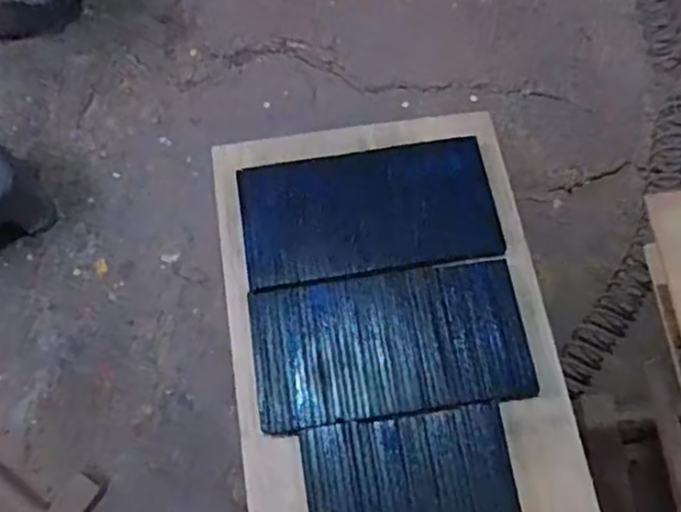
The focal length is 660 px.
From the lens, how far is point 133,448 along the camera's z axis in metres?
1.298

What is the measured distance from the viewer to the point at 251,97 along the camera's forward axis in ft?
5.328

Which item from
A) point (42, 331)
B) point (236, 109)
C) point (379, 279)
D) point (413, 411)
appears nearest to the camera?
point (413, 411)

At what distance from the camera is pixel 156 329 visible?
140.4 centimetres

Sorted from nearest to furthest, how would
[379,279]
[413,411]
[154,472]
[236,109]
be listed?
1. [413,411]
2. [379,279]
3. [154,472]
4. [236,109]

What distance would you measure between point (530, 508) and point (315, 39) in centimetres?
124.8

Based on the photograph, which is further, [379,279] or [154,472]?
[154,472]

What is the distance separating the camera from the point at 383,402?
797 millimetres

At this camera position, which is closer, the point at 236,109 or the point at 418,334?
the point at 418,334

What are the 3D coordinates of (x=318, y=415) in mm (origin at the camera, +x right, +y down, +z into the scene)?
(-26, 195, 799)

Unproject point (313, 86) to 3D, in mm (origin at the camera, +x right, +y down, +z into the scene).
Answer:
(-65, -407, 1605)

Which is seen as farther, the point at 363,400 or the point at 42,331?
the point at 42,331

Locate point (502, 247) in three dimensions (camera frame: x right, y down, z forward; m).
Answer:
(0.214, -0.011, 0.863)

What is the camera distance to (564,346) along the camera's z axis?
137.1 centimetres

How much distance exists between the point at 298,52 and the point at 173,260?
23.62 inches

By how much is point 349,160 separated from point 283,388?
1.079ft

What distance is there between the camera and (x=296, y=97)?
1605 mm

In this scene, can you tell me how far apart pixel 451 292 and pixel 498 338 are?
0.085 metres

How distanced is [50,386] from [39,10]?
3.153 feet

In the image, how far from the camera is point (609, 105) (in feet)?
5.425

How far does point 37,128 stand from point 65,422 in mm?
726

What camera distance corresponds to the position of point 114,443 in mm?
1320

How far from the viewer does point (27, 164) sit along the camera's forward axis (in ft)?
4.979
